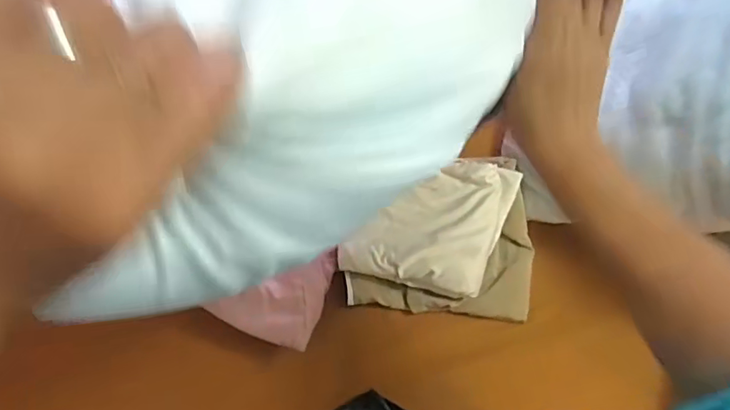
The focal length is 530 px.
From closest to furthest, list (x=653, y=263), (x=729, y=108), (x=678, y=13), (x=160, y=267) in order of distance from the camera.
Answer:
(x=160, y=267), (x=653, y=263), (x=729, y=108), (x=678, y=13)

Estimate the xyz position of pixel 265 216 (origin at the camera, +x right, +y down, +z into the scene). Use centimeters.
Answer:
(-4.6, 0.5, 24.6)

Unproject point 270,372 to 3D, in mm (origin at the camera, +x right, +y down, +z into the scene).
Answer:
(-136, 241, 765)

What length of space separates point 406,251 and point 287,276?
0.482 ft

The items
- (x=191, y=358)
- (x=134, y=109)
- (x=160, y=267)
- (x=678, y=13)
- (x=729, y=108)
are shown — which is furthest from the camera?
(x=191, y=358)

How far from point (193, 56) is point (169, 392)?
0.68m

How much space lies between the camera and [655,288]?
0.34 m

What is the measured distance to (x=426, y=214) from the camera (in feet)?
2.18

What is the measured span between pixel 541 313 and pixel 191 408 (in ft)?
1.60

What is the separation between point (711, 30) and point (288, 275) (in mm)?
533

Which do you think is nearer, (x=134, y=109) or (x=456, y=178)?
(x=134, y=109)

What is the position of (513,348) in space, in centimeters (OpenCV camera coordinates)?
(19.0, 18.2, 67.7)

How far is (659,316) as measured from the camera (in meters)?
0.34

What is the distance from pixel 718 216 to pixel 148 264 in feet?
1.77

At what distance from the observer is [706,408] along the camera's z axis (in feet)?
0.90

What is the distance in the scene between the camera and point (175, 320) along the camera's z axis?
28.66 inches

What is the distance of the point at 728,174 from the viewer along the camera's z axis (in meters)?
0.52

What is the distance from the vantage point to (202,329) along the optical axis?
74.1 centimetres

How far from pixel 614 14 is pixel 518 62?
0.07m

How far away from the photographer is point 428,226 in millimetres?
658

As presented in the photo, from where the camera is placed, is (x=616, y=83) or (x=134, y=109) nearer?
(x=134, y=109)

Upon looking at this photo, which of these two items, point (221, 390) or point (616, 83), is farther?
point (221, 390)

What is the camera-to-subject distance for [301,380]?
771 millimetres
